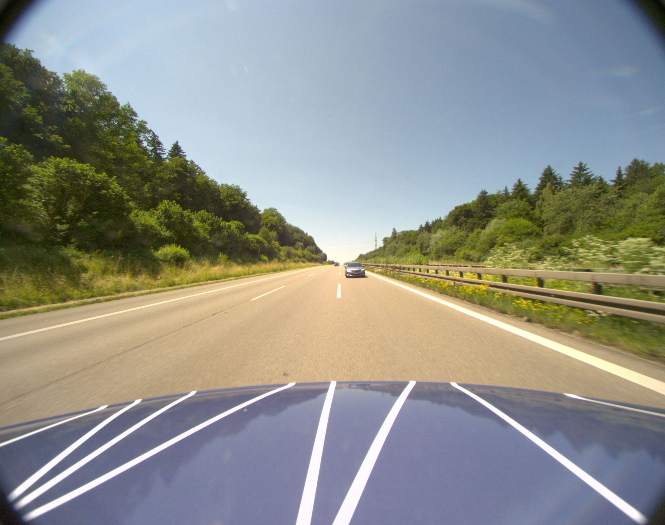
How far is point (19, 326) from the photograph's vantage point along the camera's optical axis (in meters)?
7.12

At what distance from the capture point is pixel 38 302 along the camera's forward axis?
10.3 m

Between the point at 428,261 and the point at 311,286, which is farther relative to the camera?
the point at 428,261

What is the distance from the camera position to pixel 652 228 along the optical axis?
2408 centimetres

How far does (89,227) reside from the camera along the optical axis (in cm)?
1644

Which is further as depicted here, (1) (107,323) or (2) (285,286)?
(2) (285,286)

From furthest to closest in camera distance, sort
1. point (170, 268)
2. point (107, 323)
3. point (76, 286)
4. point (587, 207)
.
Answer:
point (587, 207) → point (170, 268) → point (76, 286) → point (107, 323)

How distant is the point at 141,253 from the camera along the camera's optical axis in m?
20.4

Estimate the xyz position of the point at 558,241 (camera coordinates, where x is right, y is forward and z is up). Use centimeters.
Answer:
(3422, 3556, 358)

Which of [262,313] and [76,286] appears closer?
[262,313]

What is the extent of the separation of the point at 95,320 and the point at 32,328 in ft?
4.28

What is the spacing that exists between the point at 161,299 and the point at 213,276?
512 inches

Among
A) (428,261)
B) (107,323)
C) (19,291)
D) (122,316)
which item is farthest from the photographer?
(428,261)

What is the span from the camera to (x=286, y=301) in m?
10.3

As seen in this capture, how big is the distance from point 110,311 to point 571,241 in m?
49.5

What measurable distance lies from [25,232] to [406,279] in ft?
75.6

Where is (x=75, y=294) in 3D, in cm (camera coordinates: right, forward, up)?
(-1310, 1185, -148)

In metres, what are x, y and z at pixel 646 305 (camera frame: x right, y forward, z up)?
(5.79, 4.32, -0.75)

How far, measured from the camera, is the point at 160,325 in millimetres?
6703

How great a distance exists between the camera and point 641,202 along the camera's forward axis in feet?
139

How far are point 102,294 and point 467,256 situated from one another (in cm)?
6651

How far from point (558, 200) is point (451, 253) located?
106ft

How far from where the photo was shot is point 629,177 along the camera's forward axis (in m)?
61.0
